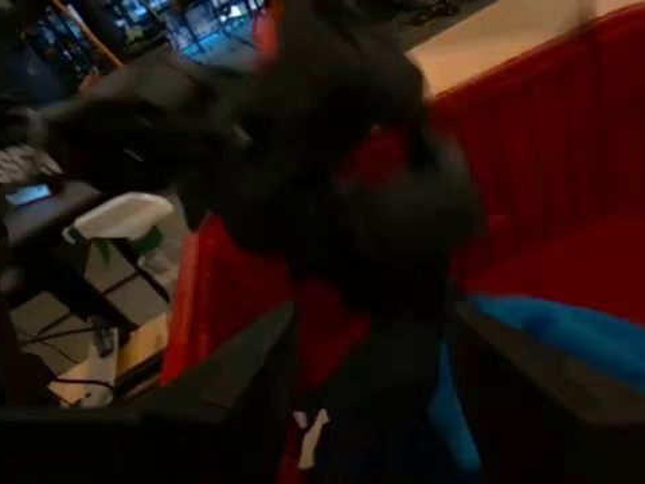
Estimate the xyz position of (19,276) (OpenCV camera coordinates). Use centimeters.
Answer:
(-64.8, 7.3, 93.5)

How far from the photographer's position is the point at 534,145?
1.408 ft

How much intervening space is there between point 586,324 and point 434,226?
17.9 cm

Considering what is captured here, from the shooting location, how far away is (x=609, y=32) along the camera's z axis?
37.8cm

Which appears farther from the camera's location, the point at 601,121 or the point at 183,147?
the point at 601,121

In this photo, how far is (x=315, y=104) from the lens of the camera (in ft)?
0.62

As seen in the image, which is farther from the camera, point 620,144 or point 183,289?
point 620,144

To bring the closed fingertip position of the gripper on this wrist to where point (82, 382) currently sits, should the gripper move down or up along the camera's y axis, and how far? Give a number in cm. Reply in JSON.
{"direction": "down", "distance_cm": 18.5}

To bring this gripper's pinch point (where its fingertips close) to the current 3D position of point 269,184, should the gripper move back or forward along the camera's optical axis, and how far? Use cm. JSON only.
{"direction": "forward", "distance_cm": 10.6}

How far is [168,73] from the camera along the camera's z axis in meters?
0.24

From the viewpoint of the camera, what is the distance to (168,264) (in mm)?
442

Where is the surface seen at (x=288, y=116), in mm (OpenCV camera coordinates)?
(-15, -56, 196)

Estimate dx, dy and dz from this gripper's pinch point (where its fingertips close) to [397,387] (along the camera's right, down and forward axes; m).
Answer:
(0.025, 0.053, 0.106)

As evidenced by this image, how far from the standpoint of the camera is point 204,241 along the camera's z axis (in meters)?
0.33

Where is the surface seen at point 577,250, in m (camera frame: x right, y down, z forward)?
(0.263, 0.009, 0.443)

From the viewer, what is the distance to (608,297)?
1.281 ft

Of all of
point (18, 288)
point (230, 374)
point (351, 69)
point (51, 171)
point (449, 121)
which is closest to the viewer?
point (230, 374)

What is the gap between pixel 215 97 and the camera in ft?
0.81

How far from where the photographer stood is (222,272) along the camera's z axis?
0.33 meters

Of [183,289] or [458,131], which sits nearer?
[183,289]

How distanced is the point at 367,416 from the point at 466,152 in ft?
0.93

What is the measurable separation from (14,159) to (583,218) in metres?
0.51

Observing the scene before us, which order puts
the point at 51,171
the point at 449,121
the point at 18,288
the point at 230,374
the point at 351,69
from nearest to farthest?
the point at 230,374, the point at 351,69, the point at 51,171, the point at 449,121, the point at 18,288

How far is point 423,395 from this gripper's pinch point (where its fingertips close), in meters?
0.13

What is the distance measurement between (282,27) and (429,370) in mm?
174

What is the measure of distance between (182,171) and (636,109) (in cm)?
42.4

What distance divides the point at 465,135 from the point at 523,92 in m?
0.07
